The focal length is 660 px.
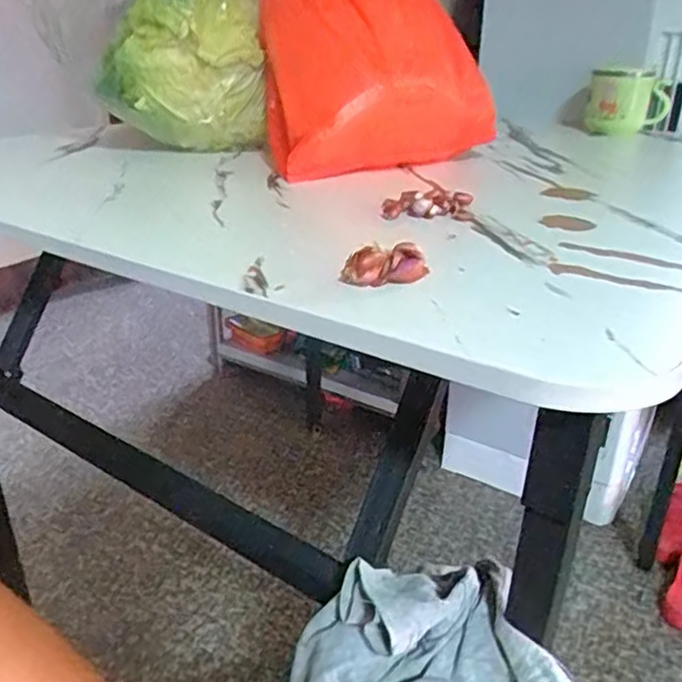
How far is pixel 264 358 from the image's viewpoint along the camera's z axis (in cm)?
154.9

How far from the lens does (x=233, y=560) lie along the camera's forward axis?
112.3 cm

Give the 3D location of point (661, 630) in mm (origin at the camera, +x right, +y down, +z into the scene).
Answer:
(472, 427, 966)

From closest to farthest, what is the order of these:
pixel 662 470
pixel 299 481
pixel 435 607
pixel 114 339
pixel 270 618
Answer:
1. pixel 435 607
2. pixel 270 618
3. pixel 662 470
4. pixel 299 481
5. pixel 114 339

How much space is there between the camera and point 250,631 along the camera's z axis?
3.246ft

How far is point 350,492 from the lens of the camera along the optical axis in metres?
1.269

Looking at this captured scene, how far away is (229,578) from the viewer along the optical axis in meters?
1.081

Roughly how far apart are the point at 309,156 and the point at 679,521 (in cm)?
92.7

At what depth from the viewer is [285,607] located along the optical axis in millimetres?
1019

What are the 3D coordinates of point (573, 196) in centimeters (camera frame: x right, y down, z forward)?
(19.7, -12.2, 55.5)

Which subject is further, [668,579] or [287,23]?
[668,579]

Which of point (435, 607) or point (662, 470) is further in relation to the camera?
point (662, 470)

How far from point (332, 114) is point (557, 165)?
0.250 m

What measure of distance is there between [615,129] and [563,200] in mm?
426

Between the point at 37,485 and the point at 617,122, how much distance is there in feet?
3.865

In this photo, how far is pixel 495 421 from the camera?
1.225 metres

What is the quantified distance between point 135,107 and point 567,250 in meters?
0.466

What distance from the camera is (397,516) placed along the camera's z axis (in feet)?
4.019

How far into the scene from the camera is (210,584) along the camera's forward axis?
1071 millimetres

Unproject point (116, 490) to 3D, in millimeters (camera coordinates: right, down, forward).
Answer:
(-432, 287, 1260)

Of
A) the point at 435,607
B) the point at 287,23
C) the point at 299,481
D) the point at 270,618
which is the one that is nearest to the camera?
the point at 435,607

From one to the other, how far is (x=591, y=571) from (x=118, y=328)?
138.0 centimetres

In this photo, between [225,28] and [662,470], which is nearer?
[225,28]
